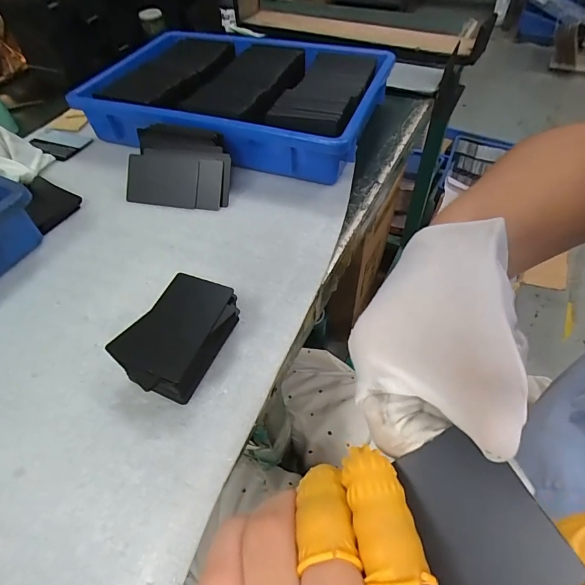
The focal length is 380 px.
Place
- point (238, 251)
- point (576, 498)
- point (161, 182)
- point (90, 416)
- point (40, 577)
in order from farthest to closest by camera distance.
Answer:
1. point (161, 182)
2. point (238, 251)
3. point (90, 416)
4. point (40, 577)
5. point (576, 498)

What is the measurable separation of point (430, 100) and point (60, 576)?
63.2cm

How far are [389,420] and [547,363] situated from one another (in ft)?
4.003

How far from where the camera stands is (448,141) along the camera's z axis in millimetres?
1579

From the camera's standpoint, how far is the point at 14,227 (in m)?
0.369

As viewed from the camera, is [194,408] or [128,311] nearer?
[194,408]

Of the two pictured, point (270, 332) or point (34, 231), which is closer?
point (270, 332)

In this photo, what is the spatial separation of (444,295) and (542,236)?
4.08 inches

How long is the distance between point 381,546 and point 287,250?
293mm

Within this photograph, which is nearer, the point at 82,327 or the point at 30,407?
the point at 30,407

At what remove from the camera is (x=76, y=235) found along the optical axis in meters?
0.405

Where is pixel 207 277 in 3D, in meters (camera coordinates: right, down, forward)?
(-0.081, -0.014, 0.362)

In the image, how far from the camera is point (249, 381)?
0.973ft

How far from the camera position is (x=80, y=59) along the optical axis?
1.976ft

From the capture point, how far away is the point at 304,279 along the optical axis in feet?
1.163

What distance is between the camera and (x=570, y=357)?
43.66 inches

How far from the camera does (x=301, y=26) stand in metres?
0.691

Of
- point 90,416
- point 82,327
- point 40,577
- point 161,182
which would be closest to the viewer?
point 40,577

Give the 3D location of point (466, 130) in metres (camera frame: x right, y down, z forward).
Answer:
(0.763, -0.707, 1.647)

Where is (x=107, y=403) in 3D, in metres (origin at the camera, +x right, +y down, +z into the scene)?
(-0.141, 0.085, 0.290)

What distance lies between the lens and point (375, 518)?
0.115m

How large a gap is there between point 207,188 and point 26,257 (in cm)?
19.6

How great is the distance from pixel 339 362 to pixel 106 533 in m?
0.428
